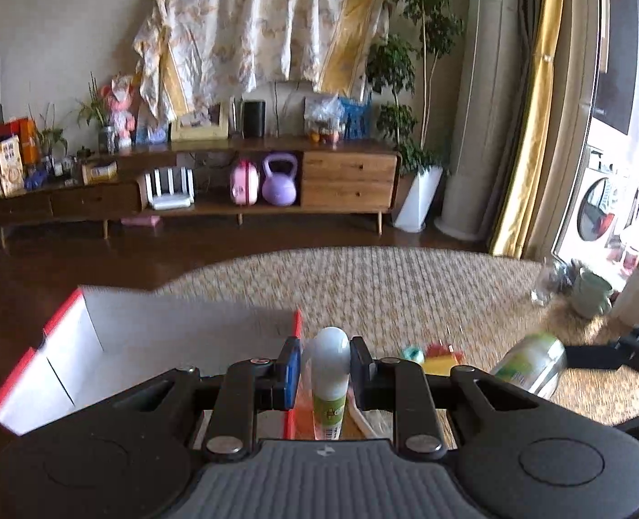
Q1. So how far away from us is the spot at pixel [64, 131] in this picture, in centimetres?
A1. It's 152.7 cm away.

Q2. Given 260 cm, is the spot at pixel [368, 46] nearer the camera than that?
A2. yes

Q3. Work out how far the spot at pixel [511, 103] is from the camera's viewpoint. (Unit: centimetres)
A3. Roughly 148.4 cm.

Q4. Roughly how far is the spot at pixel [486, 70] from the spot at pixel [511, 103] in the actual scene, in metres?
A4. Roughly 0.220 m.

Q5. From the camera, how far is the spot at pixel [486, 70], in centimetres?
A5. The depth is 145.3 cm.

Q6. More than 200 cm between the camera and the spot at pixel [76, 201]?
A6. no

